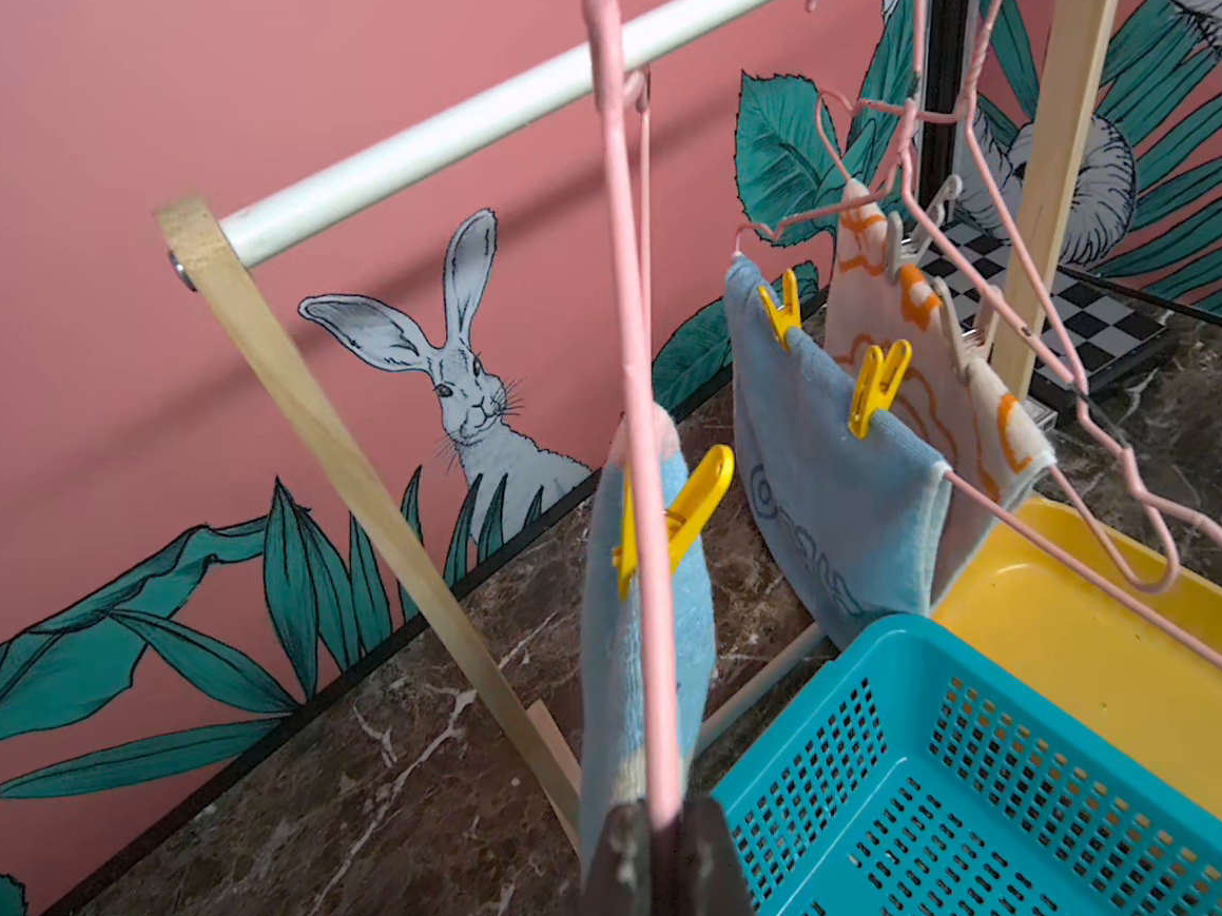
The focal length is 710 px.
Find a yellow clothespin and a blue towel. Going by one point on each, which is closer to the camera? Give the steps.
Yellow clothespin: pixel (883, 367), depth: about 37.5 cm
Blue towel: pixel (848, 499), depth: about 43.9 cm
Comparison: 37.5 < 43.9
Answer: yellow clothespin
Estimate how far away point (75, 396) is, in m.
0.440
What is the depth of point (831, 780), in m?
0.449
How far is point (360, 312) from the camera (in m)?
0.536
